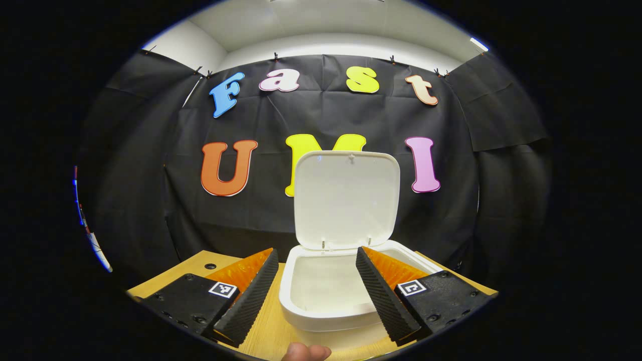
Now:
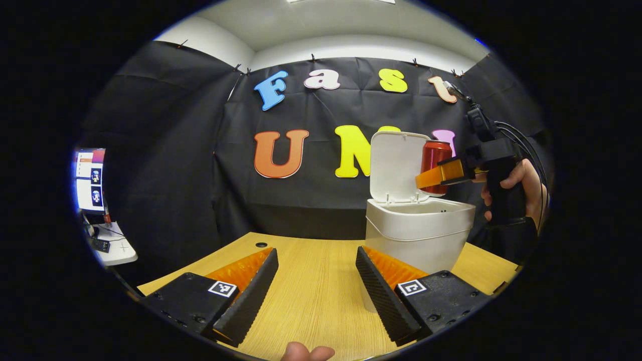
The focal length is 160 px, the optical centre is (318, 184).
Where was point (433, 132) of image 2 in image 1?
[407, 140]
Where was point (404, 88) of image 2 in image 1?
[375, 88]
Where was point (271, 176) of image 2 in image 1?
[217, 193]
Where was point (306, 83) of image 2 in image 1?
[261, 85]
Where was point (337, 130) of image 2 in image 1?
[288, 140]
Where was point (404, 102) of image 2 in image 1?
[373, 105]
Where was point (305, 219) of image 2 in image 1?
[253, 242]
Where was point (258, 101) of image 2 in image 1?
[210, 107]
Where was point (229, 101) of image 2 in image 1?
[184, 108]
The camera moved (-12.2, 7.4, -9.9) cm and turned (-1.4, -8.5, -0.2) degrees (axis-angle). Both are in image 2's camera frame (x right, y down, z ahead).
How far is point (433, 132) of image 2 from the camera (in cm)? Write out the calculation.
In image 1: (407, 140)
Lens distortion: too large to triangulate
Estimated depth ≈ 65.8 cm
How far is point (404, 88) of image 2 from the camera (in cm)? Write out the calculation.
In image 1: (375, 88)
Lens distortion: too large to triangulate
Estimated depth ≈ 73.0 cm
